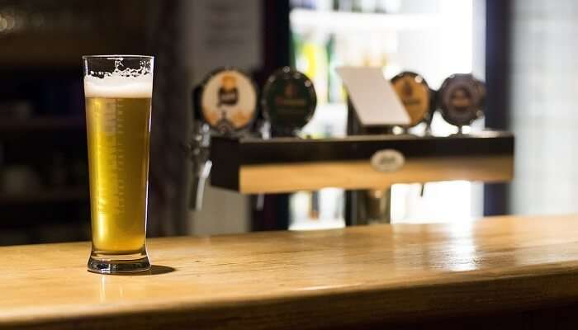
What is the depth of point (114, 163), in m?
1.45
